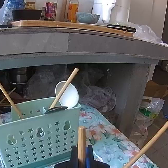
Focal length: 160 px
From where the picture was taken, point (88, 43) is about 48.2 centimetres away.
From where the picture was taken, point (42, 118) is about 28.3 centimetres away.
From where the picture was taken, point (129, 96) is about 78.7 centimetres away.
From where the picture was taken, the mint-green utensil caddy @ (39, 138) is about 29.5 centimetres away.
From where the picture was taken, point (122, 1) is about 84.2 centimetres away.
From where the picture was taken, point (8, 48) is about 36.1 centimetres away.
